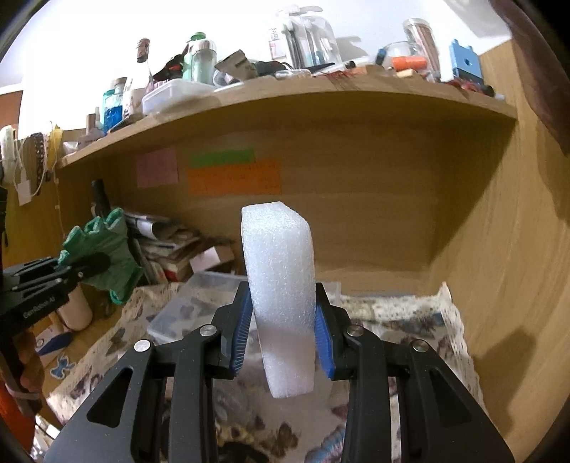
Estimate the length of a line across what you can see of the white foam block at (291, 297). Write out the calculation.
True span ~ 2.9 cm
Endpoints: (253, 304), (315, 293)
Apparent span = sqrt((315 - 253)**2 + (304 - 293)**2) = 63 px
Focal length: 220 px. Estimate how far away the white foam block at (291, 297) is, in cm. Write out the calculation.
Distance from the camera = focal length * true span / apparent span = 220 * 2.9 / 63 = 10.1 cm
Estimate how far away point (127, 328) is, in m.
0.320
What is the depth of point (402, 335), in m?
0.291
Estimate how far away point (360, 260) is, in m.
0.445
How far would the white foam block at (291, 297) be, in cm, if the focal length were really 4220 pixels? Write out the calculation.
Distance from the camera = focal length * true span / apparent span = 4220 * 2.9 / 63 = 194.3 cm
